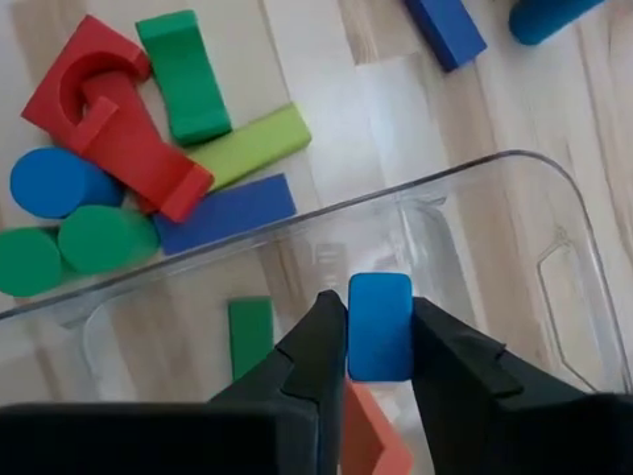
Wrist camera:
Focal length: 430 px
Out of the green block at (252, 335) and the small blue block at (379, 325), closest to the camera is the small blue block.
In this image, the depth of the surface at (609, 143) is roughly 29 centimetres.
The surface at (617, 339) has a depth from the camera of 29 centimetres.
